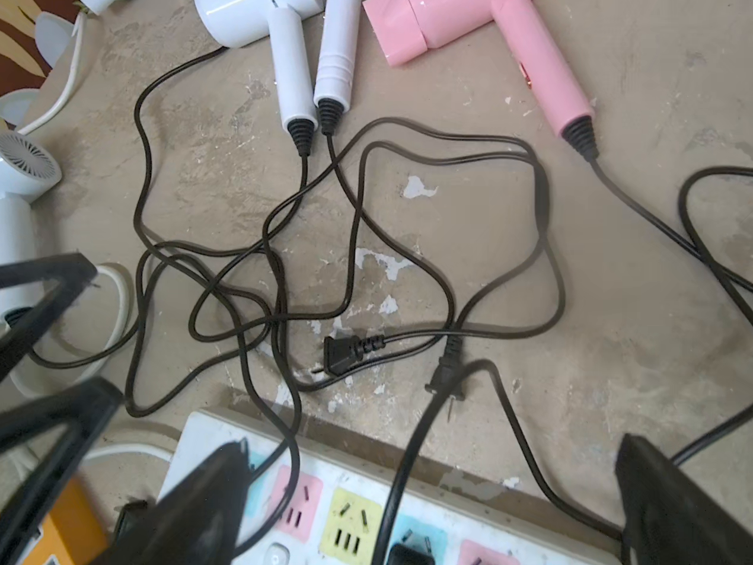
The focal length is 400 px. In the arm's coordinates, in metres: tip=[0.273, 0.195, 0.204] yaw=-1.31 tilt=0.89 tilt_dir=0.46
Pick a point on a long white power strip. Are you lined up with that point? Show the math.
Long white power strip: pixel (315, 553)
Where the gripper would land if lowered straight down: (499, 438)
Gap right in the picture ~ -0.114 m
Gap up in the picture ~ -0.061 m
Picture right, in the arm's axes = (cos(yaw), sin(yaw)) = (cos(-1.31), sin(-1.31)) = (0.258, -0.966)
Picture up, in the arm's axes = (-sin(yaw), cos(yaw)) = (0.966, 0.258)
Move = gap right * picture right + gap up * picture up = -0.114 * (0.258, -0.966) + (-0.061) * (0.966, 0.258) = (-0.088, 0.094) m
New position = tip + move = (0.273, 0.195) + (-0.088, 0.094) = (0.185, 0.289) m
Distance to move = sqrt((-0.088)**2 + 0.094**2) = 0.129 m
Lined up (within 0.02 m)? 0.129 >= 0.02, so no
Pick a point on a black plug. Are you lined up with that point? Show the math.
Black plug: pixel (450, 365)
Where the gripper would land if lowered straight down: (499, 438)
Gap right in the picture ~ -0.030 m
Gap up in the picture ~ 0.043 m
Picture right, in the arm's axes = (cos(yaw), sin(yaw)) = (cos(-1.31), sin(-1.31)) = (0.258, -0.966)
Picture up, in the arm's axes = (-sin(yaw), cos(yaw)) = (0.966, 0.258)
Move = gap right * picture right + gap up * picture up = -0.030 * (0.258, -0.966) + 0.043 * (0.966, 0.258) = (0.034, 0.040) m
New position = tip + move = (0.273, 0.195) + (0.034, 0.040) = (0.307, 0.235) m
Distance to move = sqrt(0.034**2 + 0.040**2) = 0.052 m
Lined up (within 0.02 m)? 0.052 >= 0.02, so no
